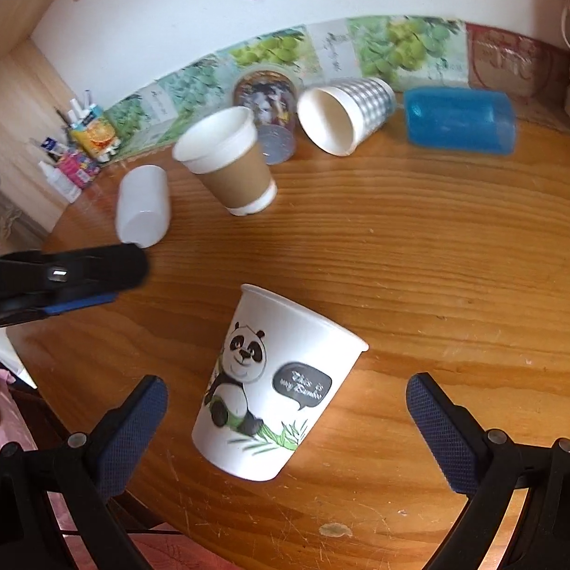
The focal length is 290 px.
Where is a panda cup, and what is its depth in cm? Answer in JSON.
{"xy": [279, 384], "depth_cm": 11.6}
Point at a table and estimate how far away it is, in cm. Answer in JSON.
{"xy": [470, 290], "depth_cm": 16.1}
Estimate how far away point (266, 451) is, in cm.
11.7
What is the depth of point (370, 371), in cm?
16.2
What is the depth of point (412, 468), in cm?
12.8
